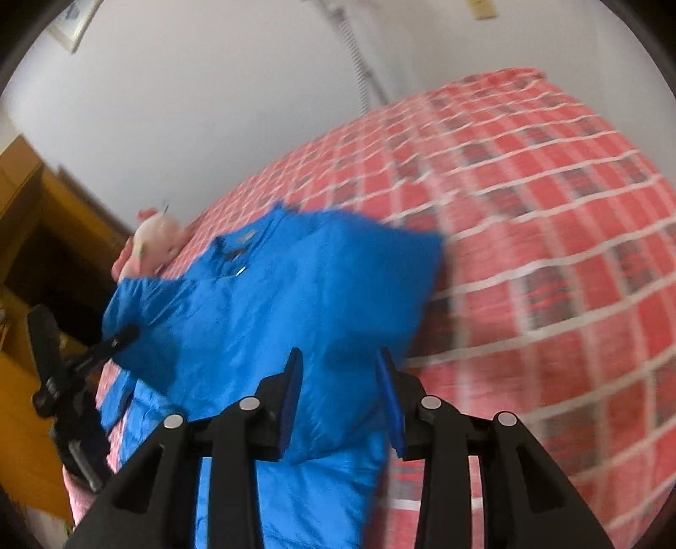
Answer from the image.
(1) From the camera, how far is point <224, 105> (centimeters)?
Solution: Approx. 75.7 cm
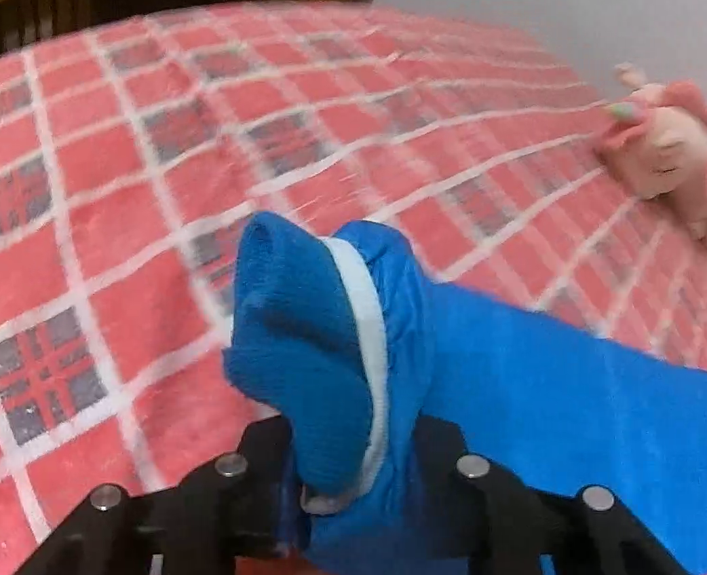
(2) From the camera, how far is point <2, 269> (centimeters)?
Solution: Approx. 13.7 cm
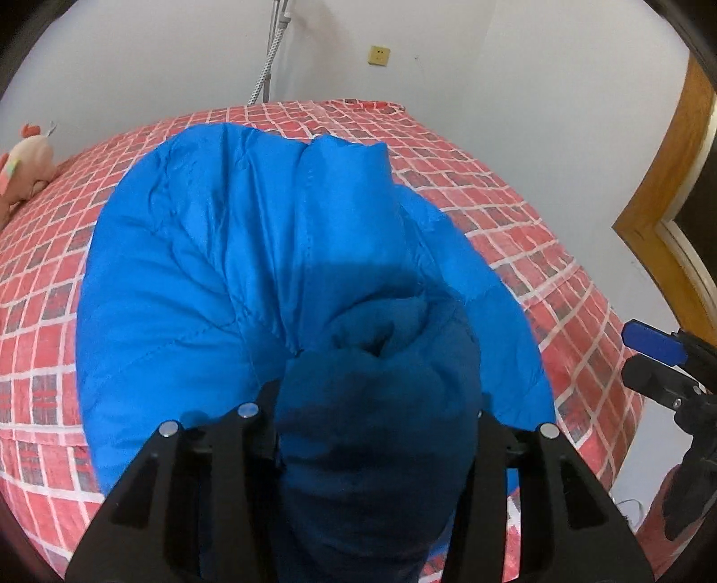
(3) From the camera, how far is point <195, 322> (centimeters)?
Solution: Approx. 14.3 cm
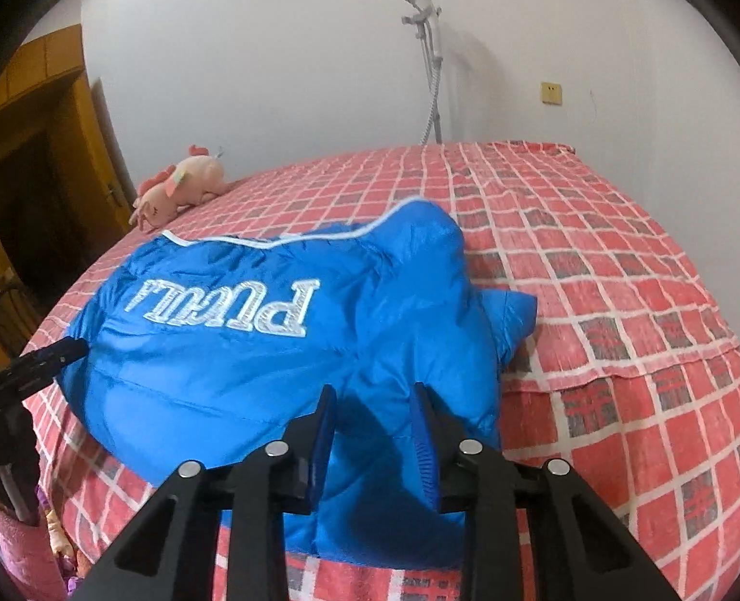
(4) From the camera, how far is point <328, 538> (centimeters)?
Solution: Approx. 8.9 cm
